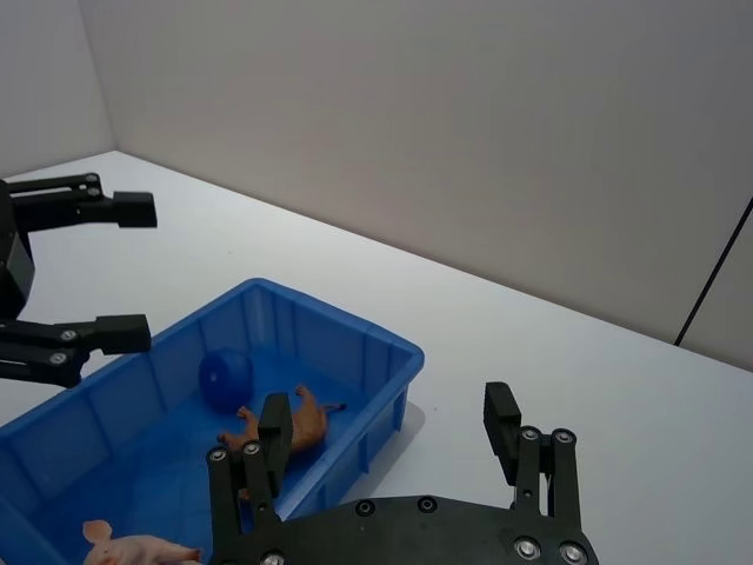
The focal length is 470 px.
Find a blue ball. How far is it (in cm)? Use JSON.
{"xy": [225, 378], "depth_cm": 36.1}
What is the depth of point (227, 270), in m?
0.555
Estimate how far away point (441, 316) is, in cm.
50.1
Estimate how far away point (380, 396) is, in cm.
31.0
